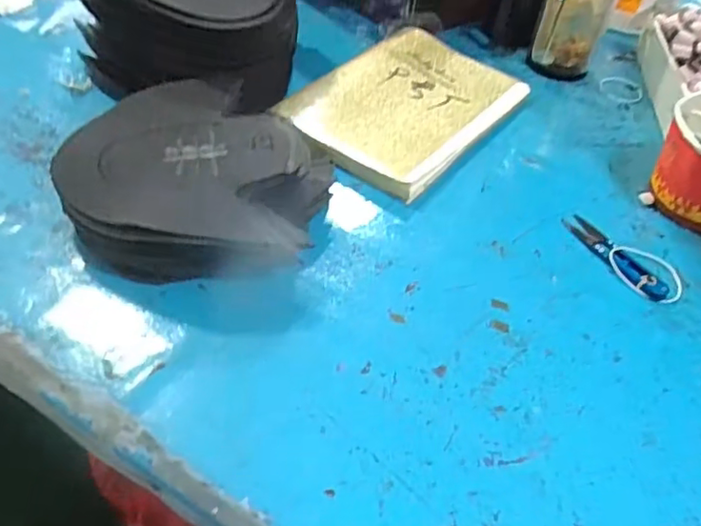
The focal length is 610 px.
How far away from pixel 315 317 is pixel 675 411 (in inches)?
10.32

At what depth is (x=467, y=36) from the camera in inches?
31.25

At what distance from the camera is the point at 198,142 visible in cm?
49.8

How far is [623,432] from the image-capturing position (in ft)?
1.342

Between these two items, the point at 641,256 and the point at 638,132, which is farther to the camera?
the point at 638,132

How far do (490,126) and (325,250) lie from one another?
0.248 meters

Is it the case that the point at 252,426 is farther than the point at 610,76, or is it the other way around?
the point at 610,76

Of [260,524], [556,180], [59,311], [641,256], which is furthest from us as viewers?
[556,180]

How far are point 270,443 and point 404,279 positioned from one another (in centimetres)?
17.1

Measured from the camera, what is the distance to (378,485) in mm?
369

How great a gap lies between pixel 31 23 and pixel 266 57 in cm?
33.2

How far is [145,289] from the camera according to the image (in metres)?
0.466

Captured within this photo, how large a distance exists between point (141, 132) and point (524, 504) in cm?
39.6

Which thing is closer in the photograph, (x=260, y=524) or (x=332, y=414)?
(x=260, y=524)

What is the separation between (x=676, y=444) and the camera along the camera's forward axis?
1.331 feet

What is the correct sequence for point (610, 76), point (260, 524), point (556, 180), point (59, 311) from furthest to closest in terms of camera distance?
point (610, 76)
point (556, 180)
point (59, 311)
point (260, 524)

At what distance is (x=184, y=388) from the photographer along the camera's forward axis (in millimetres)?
406

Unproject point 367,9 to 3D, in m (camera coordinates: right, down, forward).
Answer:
(0.022, -0.330, 0.790)

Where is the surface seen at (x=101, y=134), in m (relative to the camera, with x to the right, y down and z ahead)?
(-0.202, -0.104, 0.491)

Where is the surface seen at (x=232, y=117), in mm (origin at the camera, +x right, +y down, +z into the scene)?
(-102, -126, 525)

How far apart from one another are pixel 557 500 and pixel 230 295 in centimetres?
26.5

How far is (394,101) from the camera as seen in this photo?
631 mm

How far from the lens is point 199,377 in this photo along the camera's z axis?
0.413 m
